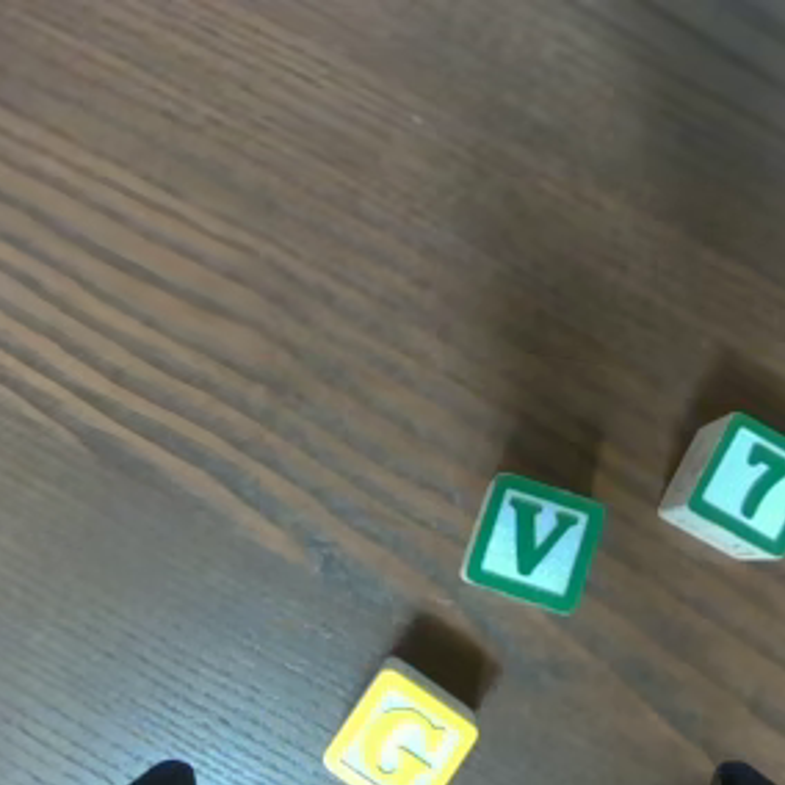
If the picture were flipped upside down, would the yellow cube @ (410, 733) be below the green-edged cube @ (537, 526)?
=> no
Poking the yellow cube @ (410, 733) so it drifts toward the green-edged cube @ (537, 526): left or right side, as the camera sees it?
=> left
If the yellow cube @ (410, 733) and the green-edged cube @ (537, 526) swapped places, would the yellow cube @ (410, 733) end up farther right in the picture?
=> yes
